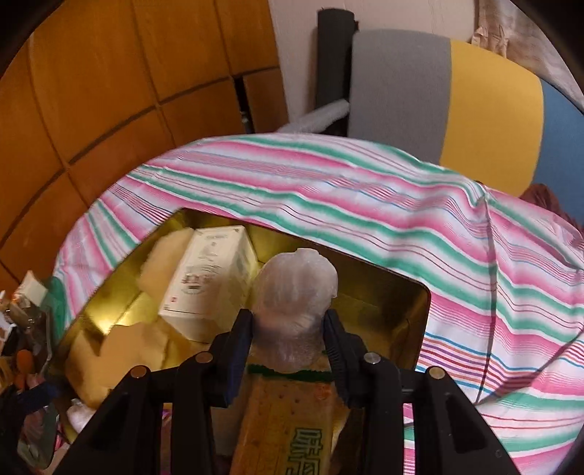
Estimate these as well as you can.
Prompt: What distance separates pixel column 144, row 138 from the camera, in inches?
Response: 23.1 inches

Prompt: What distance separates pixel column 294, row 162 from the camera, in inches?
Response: 13.7 inches

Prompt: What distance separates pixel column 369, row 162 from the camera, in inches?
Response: 12.3 inches

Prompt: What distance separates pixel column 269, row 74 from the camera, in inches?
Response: 34.9 inches

